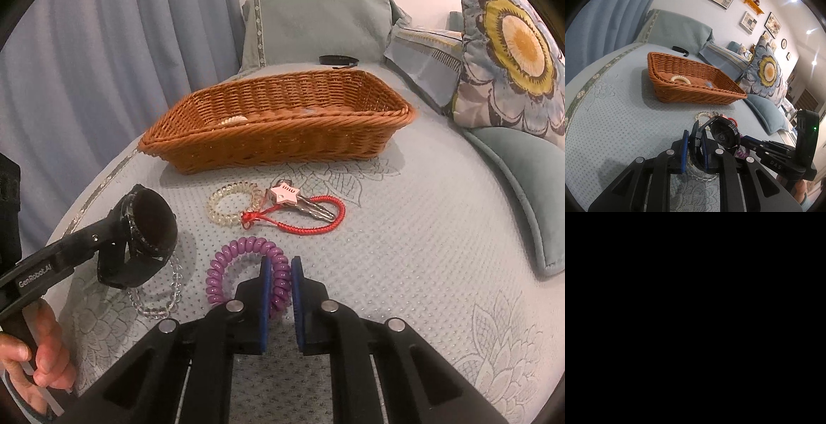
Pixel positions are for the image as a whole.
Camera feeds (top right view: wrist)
### Please tell me the depth of the black wristwatch near (724, 136) as seen from the camera.
[A] 0.224 m
[B] 0.413 m
[C] 0.122 m
[D] 0.761 m
[C]

### Any idea how far the black wristwatch near (724, 136) is from pixel (769, 68)?
[A] 0.137 m
[B] 0.268 m
[C] 0.070 m
[D] 0.522 m
[D]

### I'd like to know how much farther pixel (681, 42) is than pixel (672, 186) from where the camera is.
[A] 0.832 m
[B] 0.339 m
[C] 0.531 m
[A]

### What's the camera's distance to pixel (677, 57)?
[A] 0.287 m
[B] 0.139 m
[C] 0.595 m
[A]

### depth of pixel (643, 69)
[A] 1.119 m
[B] 0.280 m
[C] 2.240 m
[D] 0.560 m
[B]

### Taking depth into account, what's the distance between pixel (628, 72) and pixel (643, 69)?
[A] 0.057 m
[B] 0.030 m
[C] 0.008 m
[D] 0.016 m
[A]

### How big is the depth gap between pixel (638, 49) and pixel (628, 72)?
[A] 0.163 m
[B] 0.245 m
[C] 0.109 m
[D] 0.072 m
[B]

### What's the distance to pixel (769, 68) from the camera position?
[A] 0.401 m
[B] 0.681 m
[C] 1.156 m
[D] 0.237 m
[A]

